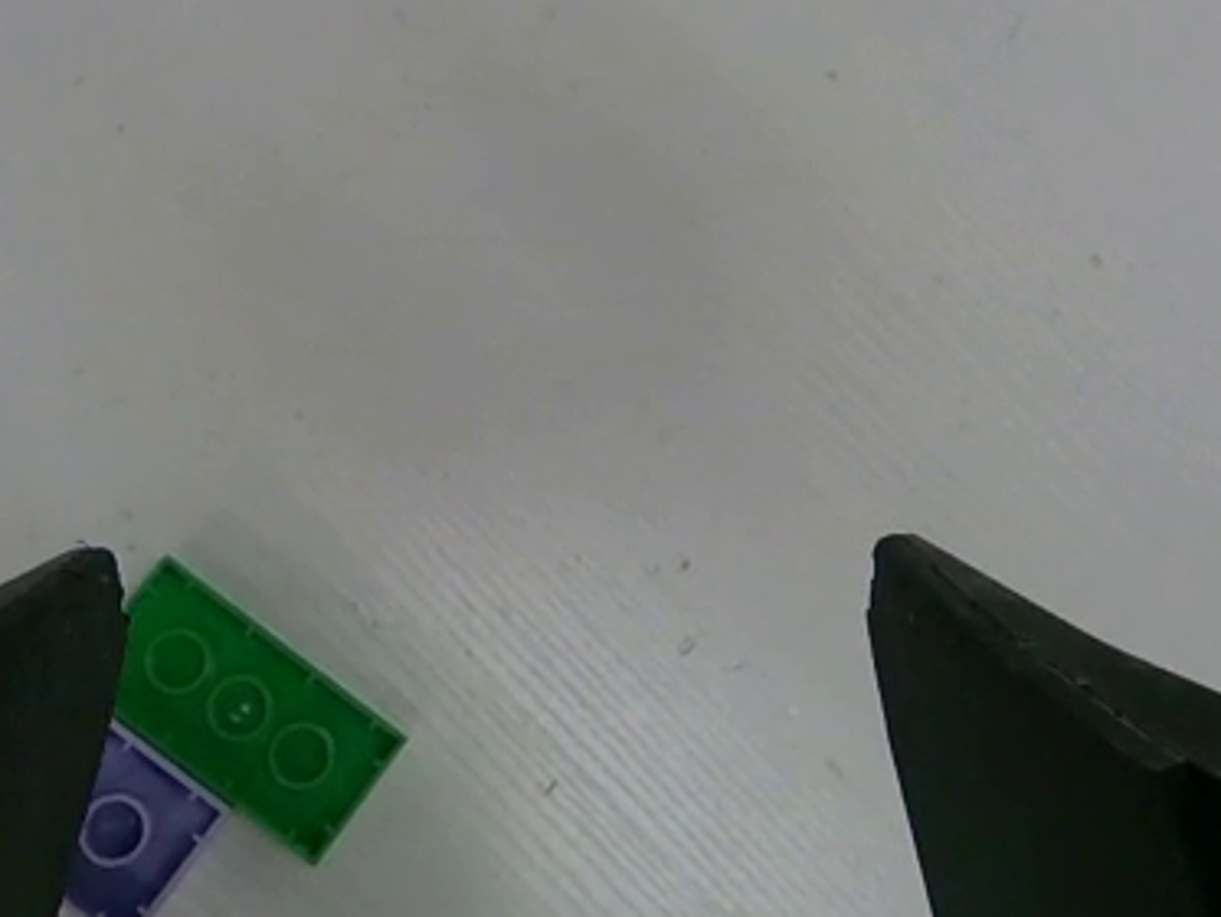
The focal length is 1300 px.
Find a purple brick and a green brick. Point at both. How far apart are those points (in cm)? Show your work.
Purple brick: at (152, 820), depth ≈ 24.8 cm
Green brick: at (217, 692), depth ≈ 26.5 cm
Gap across the image ≈ 2.2 cm
Depth gap = 26.5 − 24.8 = 1.7 cm
Straight-line distance = √(gap across the image² + depth gap²) = √(2.2² + 1.7²) = 2.8 cm
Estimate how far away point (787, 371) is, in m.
0.320
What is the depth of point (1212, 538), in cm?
33.0
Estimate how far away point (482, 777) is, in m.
0.281
